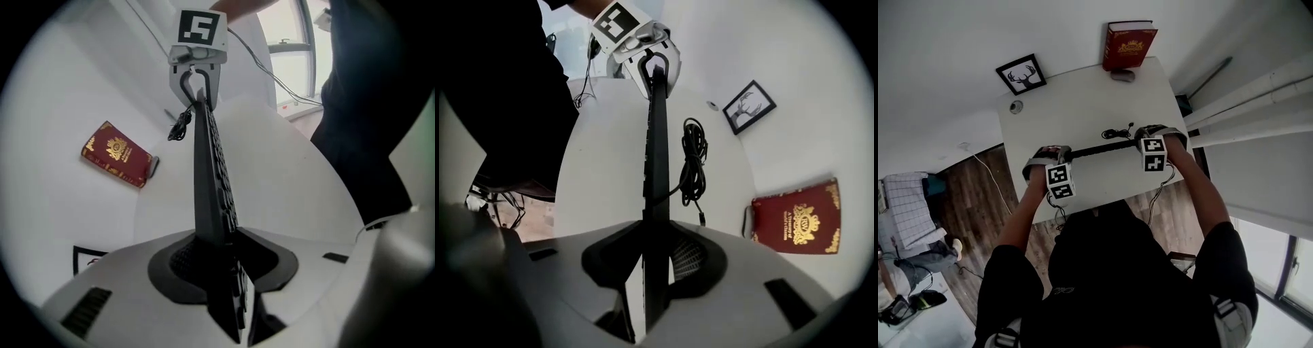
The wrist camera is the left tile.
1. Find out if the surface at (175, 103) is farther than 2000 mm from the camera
No.
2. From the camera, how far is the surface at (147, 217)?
299 mm.
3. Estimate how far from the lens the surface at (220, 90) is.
803 mm.
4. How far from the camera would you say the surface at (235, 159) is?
251 mm.
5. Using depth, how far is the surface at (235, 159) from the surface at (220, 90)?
929 mm.
